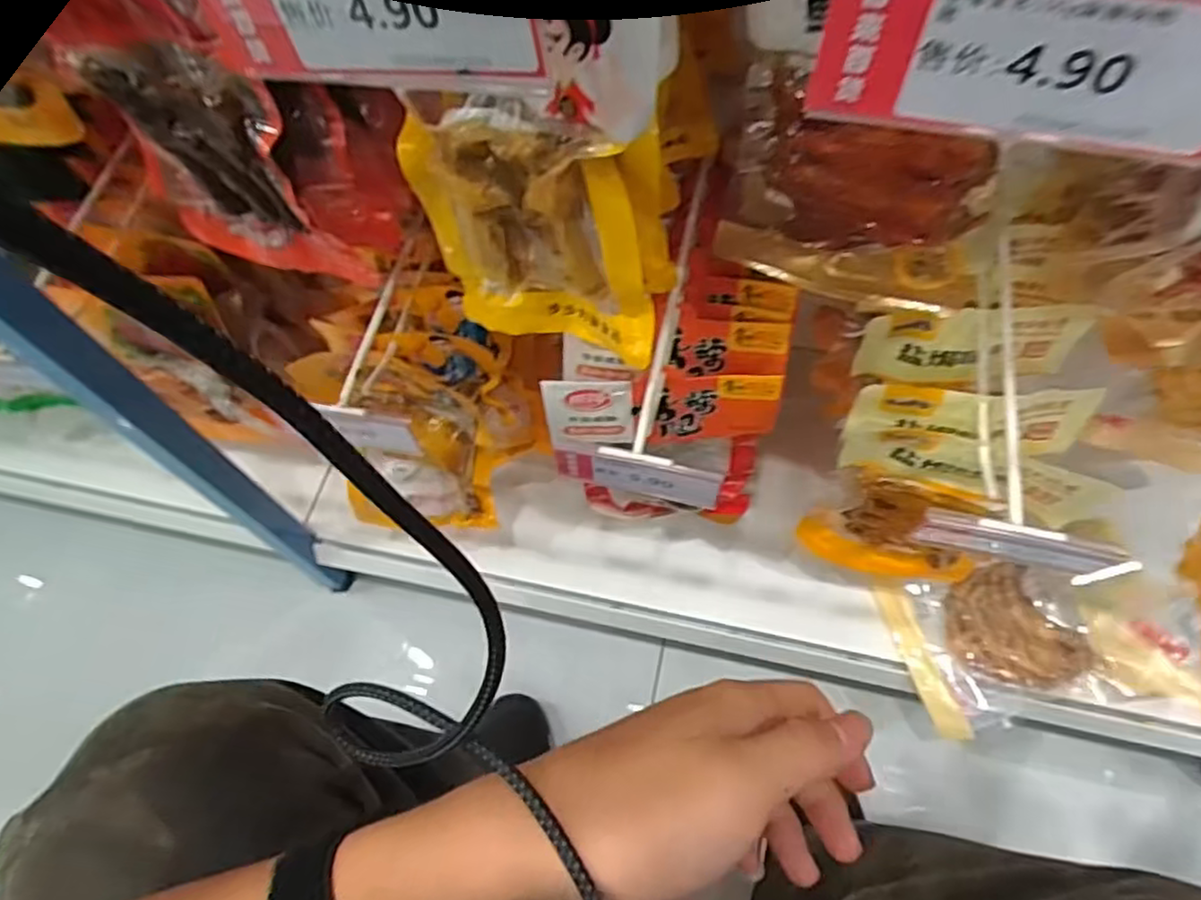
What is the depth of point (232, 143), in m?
0.402
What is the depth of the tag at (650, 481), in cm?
42.4
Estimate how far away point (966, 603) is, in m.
0.655
